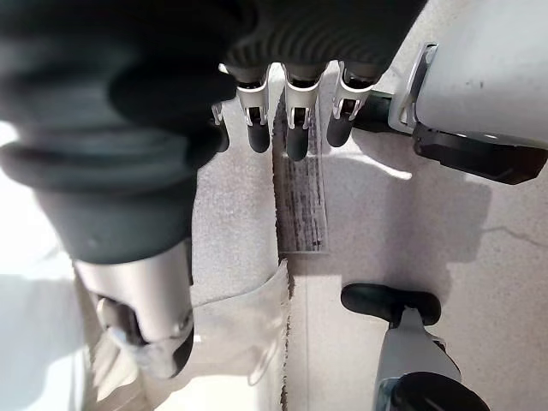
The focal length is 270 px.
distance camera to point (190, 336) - 0.123 meters
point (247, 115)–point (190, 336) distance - 0.130 meters
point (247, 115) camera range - 0.171 meters
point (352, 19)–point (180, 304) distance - 0.097 meters
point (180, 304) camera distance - 0.090 meters
